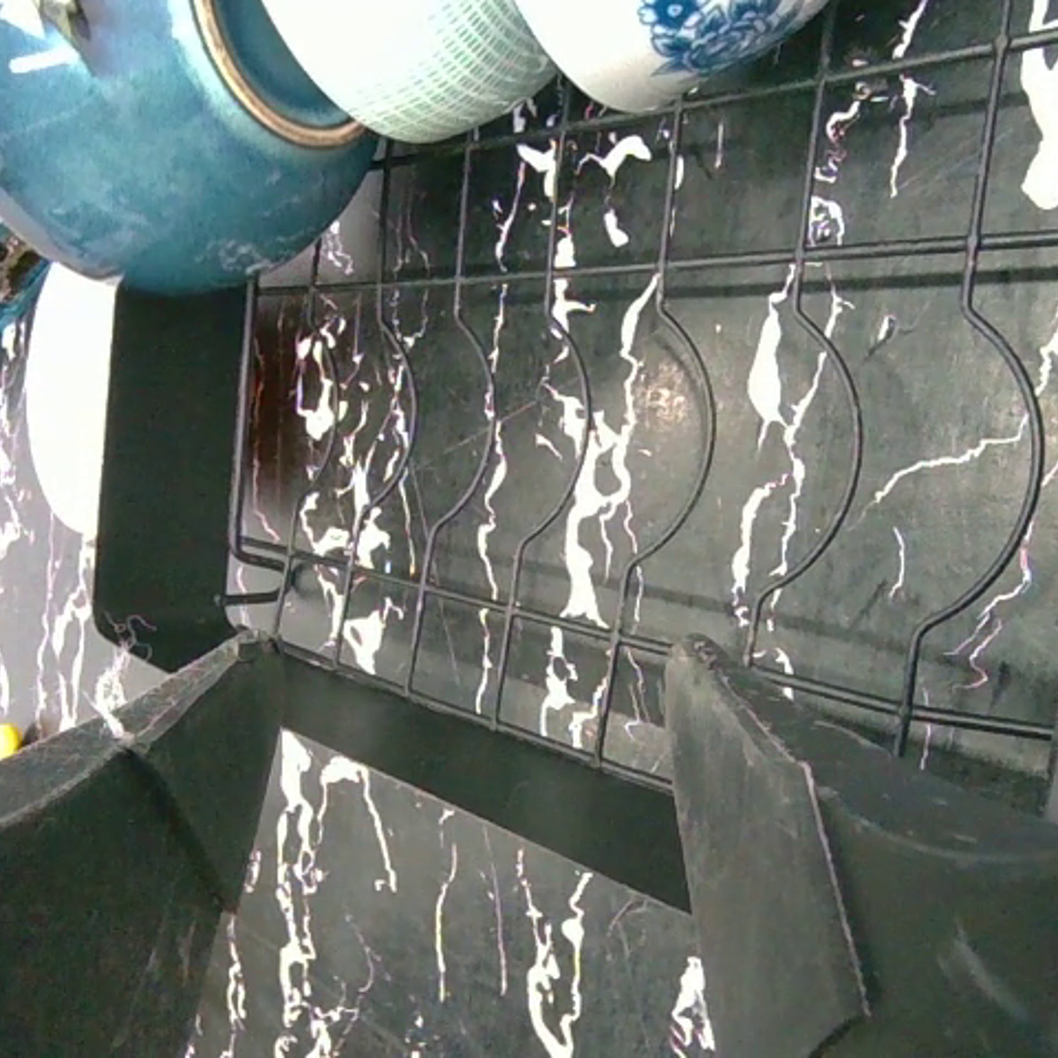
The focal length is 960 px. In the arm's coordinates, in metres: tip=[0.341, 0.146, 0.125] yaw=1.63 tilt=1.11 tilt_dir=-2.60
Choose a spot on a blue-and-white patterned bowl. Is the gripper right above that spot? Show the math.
Blue-and-white patterned bowl: at (635, 49)
Spot straight below the gripper: (797, 624)
Gap right in the picture ≈ 0.010 m (measured in the arm's xy plane; from this camera angle, the point appears left of the landing spot)
Gap up in the picture ≈ 0.107 m
Picture right, in the arm's axes = (cos(yaw), sin(yaw)) = (cos(1.63), sin(1.63)) = (-0.059, 0.998)
Picture up, in the arm's axes = (-sin(yaw), cos(yaw)) = (-0.998, -0.059)
Move = gap right * picture right + gap up * picture up = 0.010 * (-0.059, 0.998) + 0.107 * (-0.998, -0.059) = (-0.107, 0.004) m
Target = tip + move = (0.341, 0.146) + (-0.107, 0.004) = (0.234, 0.150) m
Length of the move = sqrt((-0.107)^2 + 0.004^2) = 0.107 m
Lined up (within 0.02 m)? 0.107 >= 0.02, so no
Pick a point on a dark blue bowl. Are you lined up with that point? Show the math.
Dark blue bowl: at (155, 144)
Spot straight below the gripper: (797, 624)
Gap right in the picture ≈ -0.096 m
Gap up in the picture ≈ 0.111 m
Picture right, in the arm's axes = (cos(yaw), sin(yaw)) = (cos(1.63), sin(1.63)) = (-0.059, 0.998)
Picture up, in the arm's axes = (-sin(yaw), cos(yaw)) = (-0.998, -0.059)
Move = gap right * picture right + gap up * picture up = -0.096 * (-0.059, 0.998) + 0.111 * (-0.998, -0.059) = (-0.105, -0.102) m
Target = tip + move = (0.341, 0.146) + (-0.105, -0.102) = (0.236, 0.044) m
Length of the move = sqrt((-0.105)^2 + (-0.102)^2) = 0.146 m
Lined up (within 0.02 m)? 0.146 >= 0.02, so no
